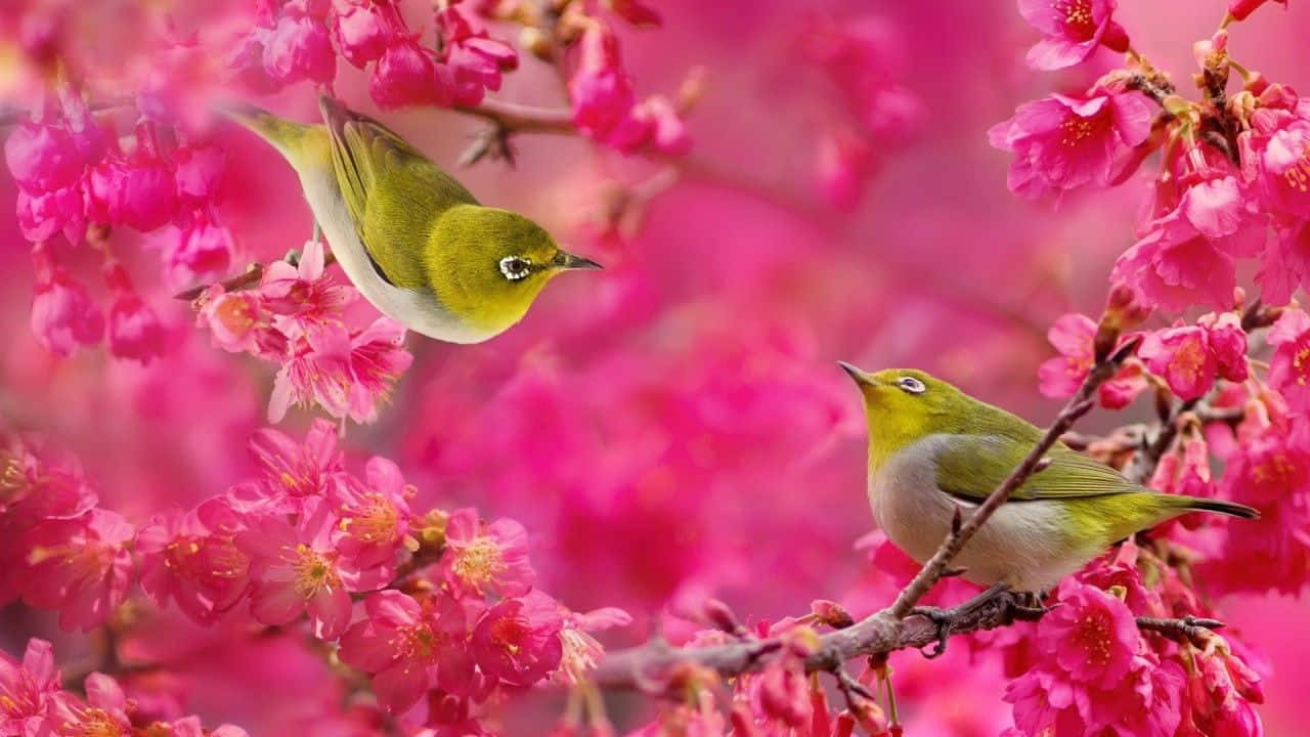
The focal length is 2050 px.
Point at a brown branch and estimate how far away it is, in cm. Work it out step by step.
Position in the image: (887, 619)
Edge pixels: (604, 686), (1135, 348)
Apparent span = √((1135 - 604)² + (686 - 348)²) = 629 px
Physical span ≈ 13.4 cm
Distance from the camera = focal length · physical span / apparent span = 2050 · 13.4 / 629 = 43.7 cm
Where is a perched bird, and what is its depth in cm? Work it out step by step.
Position in the image: (974, 462)
Edge pixels: (869, 438), (1254, 517)
Apparent span = √((1254 - 869)² + (517 - 438)²) = 393 px
Physical span ≈ 9.6 cm
Distance from the camera = focal length · physical span / apparent span = 2050 · 9.6 / 393 = 50.1 cm
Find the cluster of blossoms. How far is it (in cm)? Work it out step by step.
Position in the image: (309, 339)
Edge pixels: (213, 286), (391, 386)
Apparent span = √((391 - 213)² + (386 - 286)²) = 204 px
Physical span ≈ 4.6 cm
Distance from the camera = focal length · physical span / apparent span = 2050 · 4.6 / 204 = 46.2 cm
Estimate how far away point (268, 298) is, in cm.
45.9
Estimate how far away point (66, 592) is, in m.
0.47
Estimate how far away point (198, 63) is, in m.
0.46
